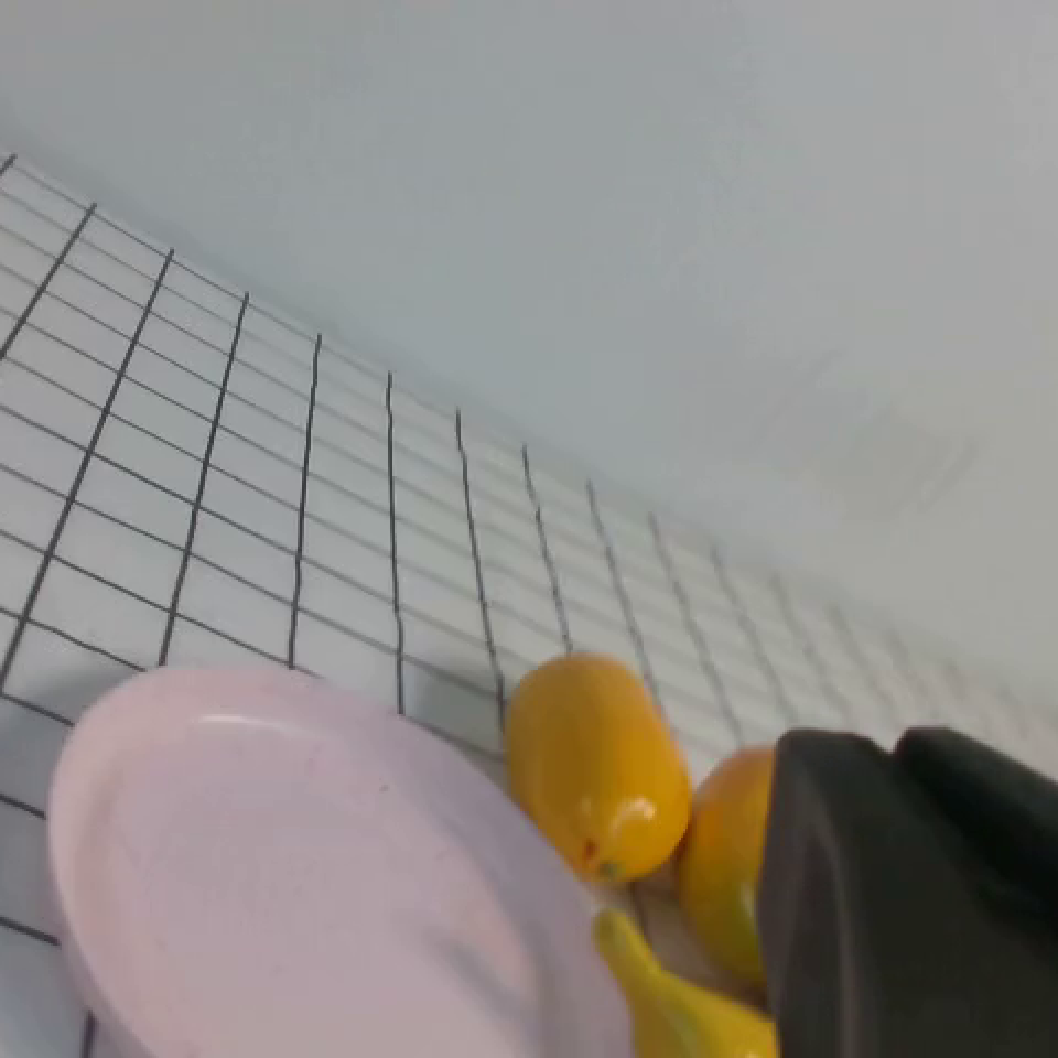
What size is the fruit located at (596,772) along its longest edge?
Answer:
Somewhere around 8.9 cm.
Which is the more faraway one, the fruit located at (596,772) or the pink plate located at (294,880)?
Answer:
The fruit, I'd say.
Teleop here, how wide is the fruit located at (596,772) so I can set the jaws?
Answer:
Maybe 6.0 cm.
